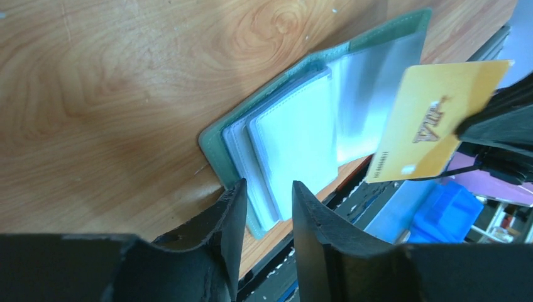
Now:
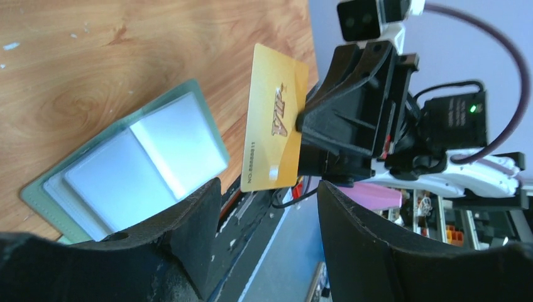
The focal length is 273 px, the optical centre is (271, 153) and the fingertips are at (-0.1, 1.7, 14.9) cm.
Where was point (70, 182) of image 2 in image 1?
[251, 133]
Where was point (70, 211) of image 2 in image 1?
[239, 165]
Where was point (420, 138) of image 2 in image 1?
out of view
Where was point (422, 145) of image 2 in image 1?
out of view
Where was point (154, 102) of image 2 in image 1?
[367, 34]
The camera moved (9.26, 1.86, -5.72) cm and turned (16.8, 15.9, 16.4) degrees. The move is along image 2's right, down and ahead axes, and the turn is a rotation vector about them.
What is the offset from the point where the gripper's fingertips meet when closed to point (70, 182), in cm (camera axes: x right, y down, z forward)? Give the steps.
Same point in image 1: (251, 133)
Lens distortion: small
Without the rotation = (251, 133) rotated by (-16.8, -15.9, -16.4) degrees = (177, 234)
Parallax in x = 177 - 70 = 107 px
Pixels from centre = 177 - 271 = -94 px
Depth = (focal length * move right - pixels from centre * move ahead) / parallax = (273 * 9.26 - (-94) * (-5.72)) / 107 = (2527.98 - 537.68) / 107 = 1990.3 / 107 = 18.6 cm
Right of the camera ≈ -13.9 cm
Down from the camera ≈ 2.0 cm
From the fingertips = (right, down, depth) - fingertips = (-13.9, 2.0, 18.6) - (-0.1, 1.7, 14.9) = (-13.8, 0.3, 3.7) cm
Would the fingertips close on that exact spot? no
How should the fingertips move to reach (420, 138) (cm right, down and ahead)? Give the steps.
Same point in image 1: out of view, so can't triangulate
Estimated depth ≈ 28.8 cm
Right of the camera ≈ 15.9 cm
Down from the camera ≈ -1.7 cm
From the fingertips = (right, down, depth) - fingertips = (15.9, -1.7, 28.8) - (-0.1, 1.7, 14.9) = (16.0, -3.4, 13.9) cm
Would the fingertips close on that exact spot? no
